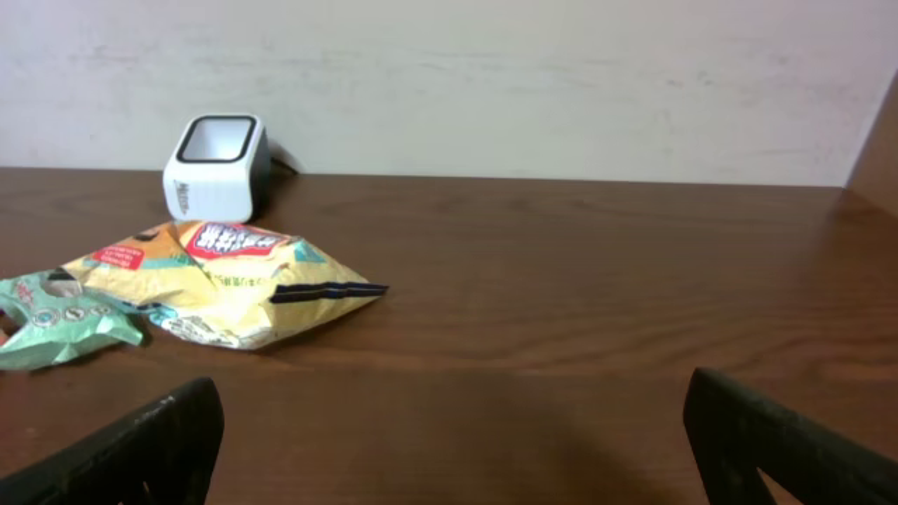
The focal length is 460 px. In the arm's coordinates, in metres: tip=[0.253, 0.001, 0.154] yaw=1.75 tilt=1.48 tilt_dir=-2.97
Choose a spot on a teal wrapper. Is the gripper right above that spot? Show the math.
Teal wrapper: pixel (73, 324)
Going straight down, the gripper lands: below the picture
Gap right in the picture ≈ -0.257 m
Gap up in the picture ≈ 0.180 m
Picture right, in the arm's axes = (cos(yaw), sin(yaw)) = (cos(1.75), sin(1.75)) = (-0.178, 0.984)
Picture up, in the arm's axes = (-sin(yaw), cos(yaw)) = (-0.984, -0.178)
Move = gap right · picture right + gap up · picture up = -0.257 · (-0.178, 0.984) + 0.180 · (-0.984, -0.178) = (-0.131, -0.285) m
Goal = tip + move = (0.253, 0.001) + (-0.131, -0.285) = (0.122, -0.284) m
Length of the move = √((-0.131)² + (-0.285)²) = 0.314 m
Lined up (within 0.02 m)? 0.314 ≥ 0.02, so no
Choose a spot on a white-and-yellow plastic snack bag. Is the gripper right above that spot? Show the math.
White-and-yellow plastic snack bag: pixel (235, 285)
Going straight down, the gripper lands: below the picture
Gap right in the picture ≈ -0.151 m
Gap up in the picture ≈ 0.205 m
Picture right, in the arm's axes = (cos(yaw), sin(yaw)) = (cos(1.75), sin(1.75)) = (-0.178, 0.984)
Picture up, in the arm's axes = (-sin(yaw), cos(yaw)) = (-0.984, -0.178)
Move = gap right · picture right + gap up · picture up = -0.151 · (-0.178, 0.984) + 0.205 · (-0.984, -0.178) = (-0.175, -0.185) m
Goal = tip + move = (0.253, 0.001) + (-0.175, -0.185) = (0.078, -0.184) m
Length of the move = √((-0.175)² + (-0.185)²) = 0.255 m
Lined up (within 0.02 m)? 0.255 ≥ 0.02, so no
